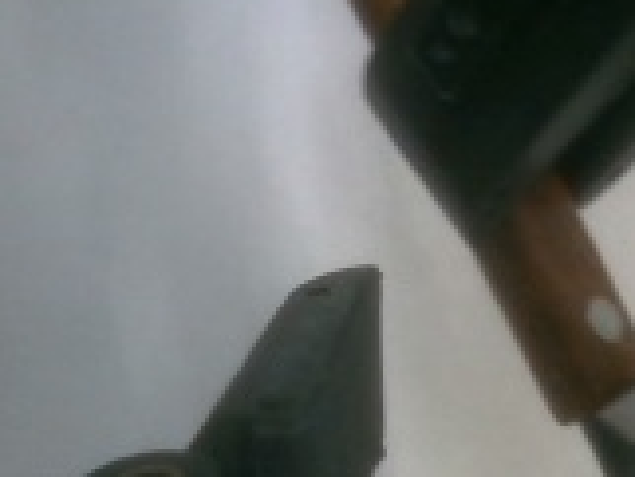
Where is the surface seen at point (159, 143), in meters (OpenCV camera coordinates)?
(-0.028, -0.017, 0.166)

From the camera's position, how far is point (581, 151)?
104 millimetres

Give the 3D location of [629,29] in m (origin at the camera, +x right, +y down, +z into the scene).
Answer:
(0.029, -0.020, 0.077)

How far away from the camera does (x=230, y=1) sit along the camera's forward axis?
0.605 feet

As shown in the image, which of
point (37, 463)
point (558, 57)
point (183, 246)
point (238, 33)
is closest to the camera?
point (558, 57)

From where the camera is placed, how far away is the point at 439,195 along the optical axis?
0.330 ft

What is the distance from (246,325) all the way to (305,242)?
0.069 feet

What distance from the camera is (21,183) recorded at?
0.154 metres

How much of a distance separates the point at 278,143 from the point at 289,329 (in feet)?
0.304

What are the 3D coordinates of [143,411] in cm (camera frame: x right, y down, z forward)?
(-2.7, 2.8, 14.7)

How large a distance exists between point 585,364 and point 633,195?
12.6cm

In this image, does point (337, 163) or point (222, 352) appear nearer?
point (222, 352)

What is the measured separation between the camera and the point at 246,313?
16.0 centimetres

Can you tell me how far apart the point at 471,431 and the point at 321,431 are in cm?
10.2

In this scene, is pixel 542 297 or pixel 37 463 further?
pixel 37 463

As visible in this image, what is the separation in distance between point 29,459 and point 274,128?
7.6cm

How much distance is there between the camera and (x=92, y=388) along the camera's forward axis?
145mm

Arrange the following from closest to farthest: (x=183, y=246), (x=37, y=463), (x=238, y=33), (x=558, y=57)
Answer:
(x=558, y=57) → (x=37, y=463) → (x=183, y=246) → (x=238, y=33)

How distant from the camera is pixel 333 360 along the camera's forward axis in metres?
0.080

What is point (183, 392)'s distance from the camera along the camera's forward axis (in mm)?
150

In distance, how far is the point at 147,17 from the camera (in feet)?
0.575

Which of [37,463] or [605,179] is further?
[37,463]

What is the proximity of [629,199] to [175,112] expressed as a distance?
0.113 meters
